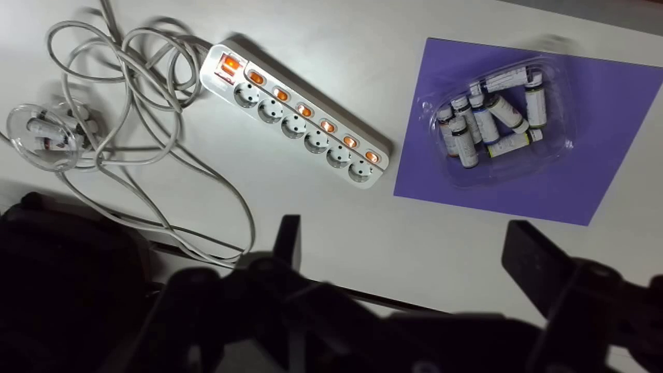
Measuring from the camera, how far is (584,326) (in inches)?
3.34

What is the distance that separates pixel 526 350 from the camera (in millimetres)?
85

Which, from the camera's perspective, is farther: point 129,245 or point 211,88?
point 129,245

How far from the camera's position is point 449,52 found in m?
0.541

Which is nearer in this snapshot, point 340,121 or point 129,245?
point 340,121

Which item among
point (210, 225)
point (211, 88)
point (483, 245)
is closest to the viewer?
point (211, 88)

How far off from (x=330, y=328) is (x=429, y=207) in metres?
0.614

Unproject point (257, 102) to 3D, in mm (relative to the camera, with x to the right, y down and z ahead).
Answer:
(-117, -131, 580)

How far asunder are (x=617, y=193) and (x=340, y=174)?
0.450 meters

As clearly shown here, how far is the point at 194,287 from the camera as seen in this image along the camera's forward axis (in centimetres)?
10.2

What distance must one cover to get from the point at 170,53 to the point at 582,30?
59.3 centimetres

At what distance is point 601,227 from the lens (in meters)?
0.652

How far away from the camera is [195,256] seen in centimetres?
78.9

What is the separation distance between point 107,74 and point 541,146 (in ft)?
2.271

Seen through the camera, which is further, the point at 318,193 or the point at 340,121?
the point at 318,193

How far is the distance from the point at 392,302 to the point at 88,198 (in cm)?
64.9

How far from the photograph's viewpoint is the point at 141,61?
1.973 ft

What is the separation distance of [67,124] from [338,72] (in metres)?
0.461

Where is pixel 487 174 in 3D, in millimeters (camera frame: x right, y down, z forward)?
(242, -22, 598)

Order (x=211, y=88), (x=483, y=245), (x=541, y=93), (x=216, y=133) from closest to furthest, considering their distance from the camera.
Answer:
(x=541, y=93)
(x=211, y=88)
(x=216, y=133)
(x=483, y=245)

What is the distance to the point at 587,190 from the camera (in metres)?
0.620

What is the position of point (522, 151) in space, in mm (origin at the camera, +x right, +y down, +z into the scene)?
(290, -57, 585)

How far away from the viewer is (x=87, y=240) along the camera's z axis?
0.724 m
